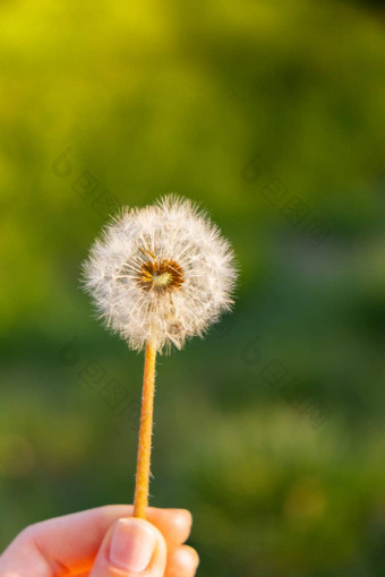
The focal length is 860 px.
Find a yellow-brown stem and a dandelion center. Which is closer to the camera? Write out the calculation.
Yellow-brown stem: at (145, 433), depth ~ 21.4 cm
Dandelion center: at (161, 275), depth ~ 23.8 cm
Depths: 21.4 < 23.8
Answer: yellow-brown stem
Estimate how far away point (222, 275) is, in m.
0.249
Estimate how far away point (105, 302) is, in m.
0.244
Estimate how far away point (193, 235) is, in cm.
24.9
